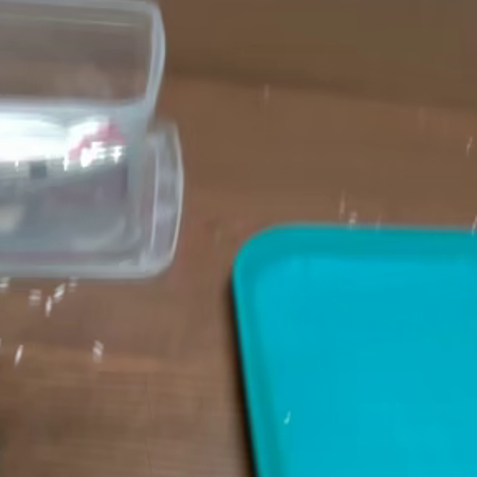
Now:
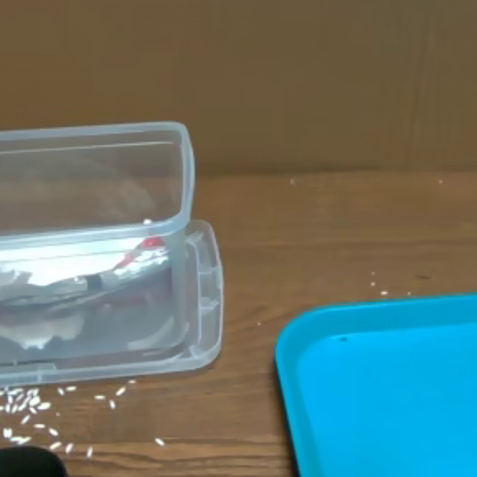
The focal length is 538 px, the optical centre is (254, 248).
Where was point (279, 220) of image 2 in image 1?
[250, 132]
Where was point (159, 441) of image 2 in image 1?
[97, 351]
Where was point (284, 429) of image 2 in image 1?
[234, 351]
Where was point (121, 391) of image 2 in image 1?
[59, 294]
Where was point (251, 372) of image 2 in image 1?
[204, 287]
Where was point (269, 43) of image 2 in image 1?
out of view
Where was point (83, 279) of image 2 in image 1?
[25, 165]
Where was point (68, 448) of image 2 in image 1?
out of view
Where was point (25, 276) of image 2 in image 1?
out of view
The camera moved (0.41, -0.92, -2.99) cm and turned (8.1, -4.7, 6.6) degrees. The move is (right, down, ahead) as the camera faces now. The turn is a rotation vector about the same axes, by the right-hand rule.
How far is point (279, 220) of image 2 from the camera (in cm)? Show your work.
Same point in image 1: (250, 132)
Lens distortion: small
Corrected for the turn = (250, 132) rotated by (-8.1, 4.7, -6.6) degrees = (285, 208)
Disparity in y = 208 - 220 = -12 px
Pixels from centre = 208 - 248 = -40 px
Depth = (focal length * move down - pixels from centre * move ahead) / disparity = (538 * (-0.92) - (-40) * (-2.99)) / (-12) = (-494.96 - 119.6) / (-12) = -614.56 / (-12) = 51.2 cm
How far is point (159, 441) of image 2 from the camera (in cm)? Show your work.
Same point in image 1: (97, 351)
Lens distortion: small
Corrected for the turn = (97, 351) rotated by (-8.1, 4.7, -6.6) degrees = (156, 445)
Disparity in y = 445 - 441 = 4 px, too small to triangulate
Depth by eye ~ 29.6 cm
